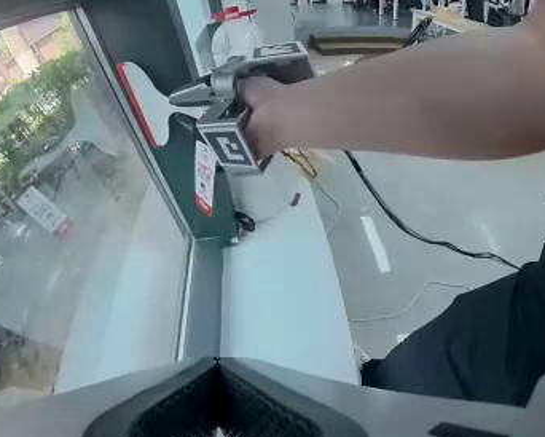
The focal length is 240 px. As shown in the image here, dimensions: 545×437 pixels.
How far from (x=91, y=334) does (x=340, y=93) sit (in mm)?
794

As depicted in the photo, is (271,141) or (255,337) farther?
(255,337)

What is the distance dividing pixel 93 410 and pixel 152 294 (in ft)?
2.180

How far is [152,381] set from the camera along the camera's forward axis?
6.9 centimetres

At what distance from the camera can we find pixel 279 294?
57.8 centimetres

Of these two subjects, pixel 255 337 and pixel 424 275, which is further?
pixel 424 275

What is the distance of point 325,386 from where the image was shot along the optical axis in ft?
0.250

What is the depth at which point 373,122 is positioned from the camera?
0.619 feet

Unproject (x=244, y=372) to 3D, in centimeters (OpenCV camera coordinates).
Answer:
(-0.9, 6.2, 8.5)

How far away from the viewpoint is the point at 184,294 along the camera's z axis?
1.728 ft

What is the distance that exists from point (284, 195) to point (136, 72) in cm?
49.0

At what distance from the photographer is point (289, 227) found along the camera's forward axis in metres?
0.713

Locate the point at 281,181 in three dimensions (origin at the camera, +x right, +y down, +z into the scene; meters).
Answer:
(0.025, -0.101, 0.660)

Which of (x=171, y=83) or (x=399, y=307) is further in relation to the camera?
(x=399, y=307)

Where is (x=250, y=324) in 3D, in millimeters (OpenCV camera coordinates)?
(-43, 247, 529)

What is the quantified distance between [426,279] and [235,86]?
1.126 metres

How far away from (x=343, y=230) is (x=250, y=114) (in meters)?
1.046

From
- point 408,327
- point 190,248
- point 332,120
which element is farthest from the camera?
point 408,327

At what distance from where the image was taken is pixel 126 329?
0.542m

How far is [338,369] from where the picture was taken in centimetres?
46.0

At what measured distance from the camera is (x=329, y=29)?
3445 millimetres

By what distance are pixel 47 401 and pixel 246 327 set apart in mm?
519

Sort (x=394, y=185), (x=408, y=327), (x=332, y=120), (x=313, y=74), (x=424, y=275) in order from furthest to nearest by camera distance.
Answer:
(x=394, y=185) > (x=424, y=275) > (x=408, y=327) > (x=313, y=74) > (x=332, y=120)
